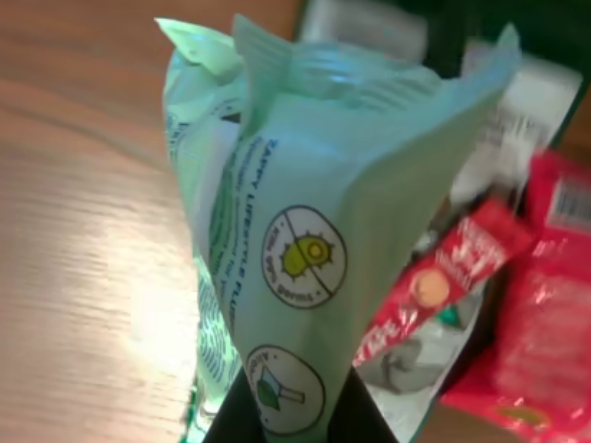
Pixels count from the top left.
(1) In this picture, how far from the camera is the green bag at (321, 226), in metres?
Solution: 0.062 m
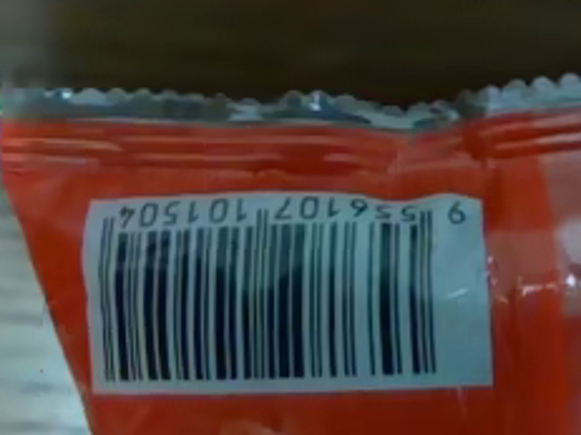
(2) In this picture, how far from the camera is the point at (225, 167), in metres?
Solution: 0.091 m
